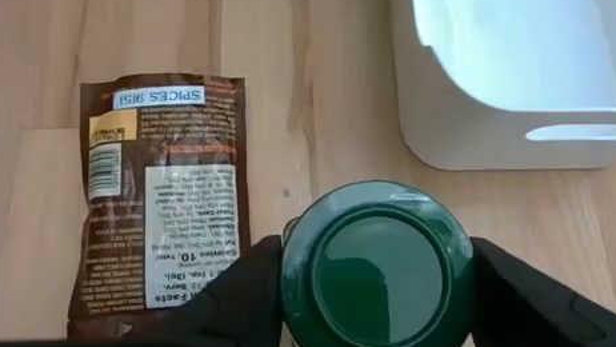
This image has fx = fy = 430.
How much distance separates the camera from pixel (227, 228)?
19.4 cm
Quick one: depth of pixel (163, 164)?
19.7 cm
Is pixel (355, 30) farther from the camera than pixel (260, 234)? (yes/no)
Yes
